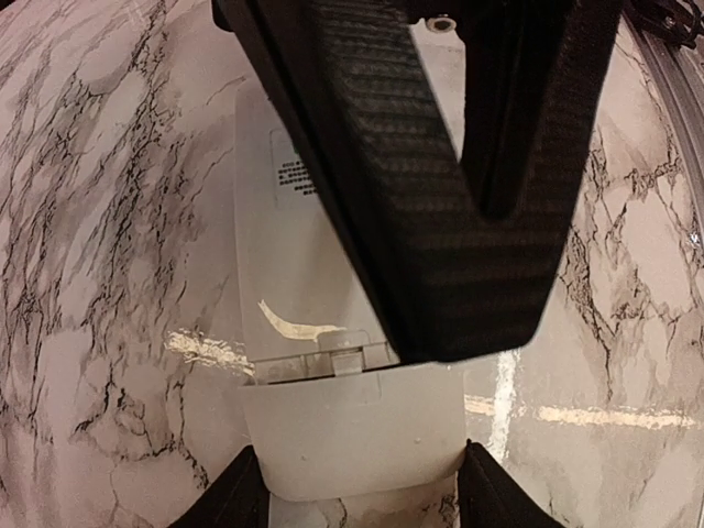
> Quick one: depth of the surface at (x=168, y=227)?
I'd say 12.6 cm.
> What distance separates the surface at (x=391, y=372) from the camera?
I'd estimate 8.3 cm.
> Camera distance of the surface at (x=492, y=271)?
The camera is 3.7 cm from the surface at (x=492, y=271).
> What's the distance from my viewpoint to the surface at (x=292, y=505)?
The camera is 9.6 cm from the surface at (x=292, y=505).
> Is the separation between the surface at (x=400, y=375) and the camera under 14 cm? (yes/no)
Yes
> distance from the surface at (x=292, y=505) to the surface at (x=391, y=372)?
Somewhere around 5.6 cm.
